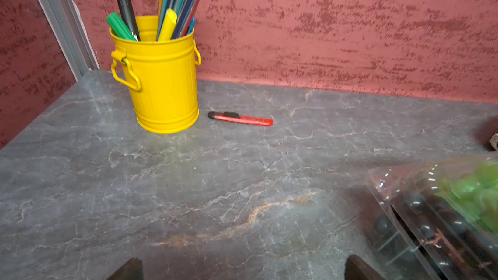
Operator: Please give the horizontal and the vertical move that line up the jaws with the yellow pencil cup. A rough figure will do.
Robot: Shift 10 cm left and 5 cm up.
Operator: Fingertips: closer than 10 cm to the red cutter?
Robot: No.
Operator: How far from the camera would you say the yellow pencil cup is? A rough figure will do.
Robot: 24 cm.
